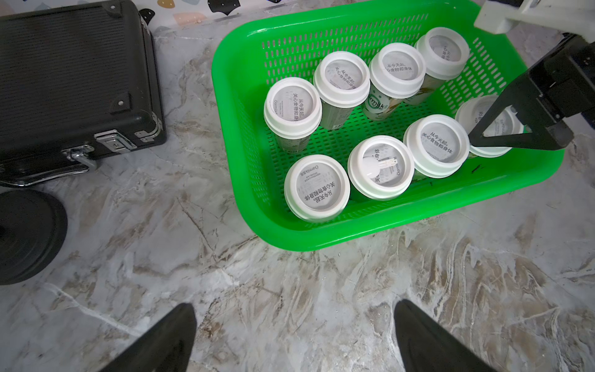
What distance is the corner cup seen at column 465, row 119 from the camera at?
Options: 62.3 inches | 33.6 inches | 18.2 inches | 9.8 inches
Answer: 9.8 inches
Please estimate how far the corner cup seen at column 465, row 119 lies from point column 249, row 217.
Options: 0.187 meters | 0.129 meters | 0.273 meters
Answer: 0.273 meters
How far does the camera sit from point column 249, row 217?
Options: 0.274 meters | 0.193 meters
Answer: 0.193 meters
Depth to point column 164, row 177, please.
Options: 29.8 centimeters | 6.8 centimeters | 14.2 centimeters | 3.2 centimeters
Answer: 29.8 centimeters
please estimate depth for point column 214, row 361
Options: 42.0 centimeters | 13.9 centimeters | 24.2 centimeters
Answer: 24.2 centimeters
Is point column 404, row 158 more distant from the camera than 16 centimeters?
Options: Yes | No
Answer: Yes
